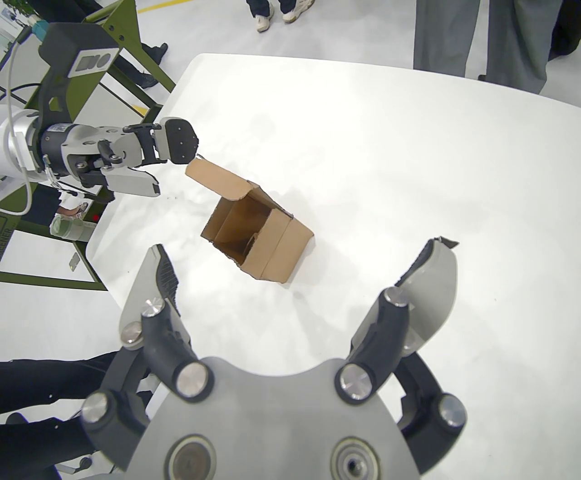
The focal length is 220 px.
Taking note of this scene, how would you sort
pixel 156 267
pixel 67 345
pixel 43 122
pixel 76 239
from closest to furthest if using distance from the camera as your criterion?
1. pixel 156 267
2. pixel 43 122
3. pixel 76 239
4. pixel 67 345

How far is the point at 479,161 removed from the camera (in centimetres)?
24.0

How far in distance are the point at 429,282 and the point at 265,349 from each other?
0.274 metres

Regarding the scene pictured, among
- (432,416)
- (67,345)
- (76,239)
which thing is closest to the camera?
(432,416)

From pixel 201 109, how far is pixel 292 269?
407 mm

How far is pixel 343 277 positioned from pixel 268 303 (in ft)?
0.365

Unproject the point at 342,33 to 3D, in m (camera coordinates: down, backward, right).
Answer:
(-1.085, -1.161, 0.344)

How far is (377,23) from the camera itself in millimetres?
1082

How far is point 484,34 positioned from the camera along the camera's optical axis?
0.839 meters

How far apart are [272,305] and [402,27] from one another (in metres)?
1.471

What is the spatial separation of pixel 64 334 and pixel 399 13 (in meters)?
2.976

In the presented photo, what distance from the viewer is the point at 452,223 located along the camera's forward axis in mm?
238

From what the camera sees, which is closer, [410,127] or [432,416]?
[432,416]

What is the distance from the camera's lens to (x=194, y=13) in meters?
1.954

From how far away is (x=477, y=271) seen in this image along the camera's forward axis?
0.717 ft

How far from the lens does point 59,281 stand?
58.5 centimetres

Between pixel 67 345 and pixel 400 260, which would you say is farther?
pixel 67 345

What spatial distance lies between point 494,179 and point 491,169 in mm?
12

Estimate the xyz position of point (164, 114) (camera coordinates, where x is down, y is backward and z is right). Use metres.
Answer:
(-0.281, -0.531, -0.291)

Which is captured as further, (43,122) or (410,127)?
(410,127)

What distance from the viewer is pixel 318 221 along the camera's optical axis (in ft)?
1.002

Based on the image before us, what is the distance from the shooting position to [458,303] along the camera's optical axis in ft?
0.718

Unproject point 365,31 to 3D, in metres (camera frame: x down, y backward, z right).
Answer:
(-1.055, -1.103, 0.452)
